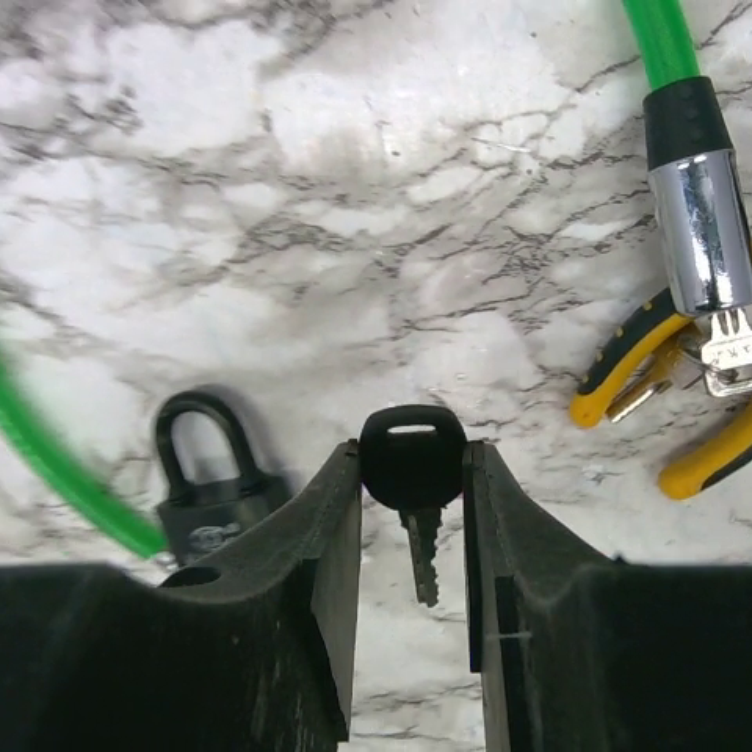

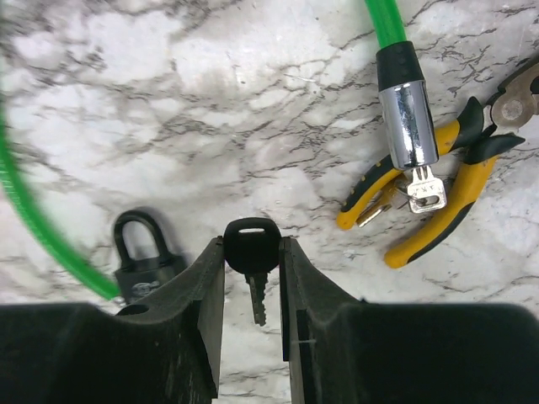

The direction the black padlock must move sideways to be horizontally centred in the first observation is right.
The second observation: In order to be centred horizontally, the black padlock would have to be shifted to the right.
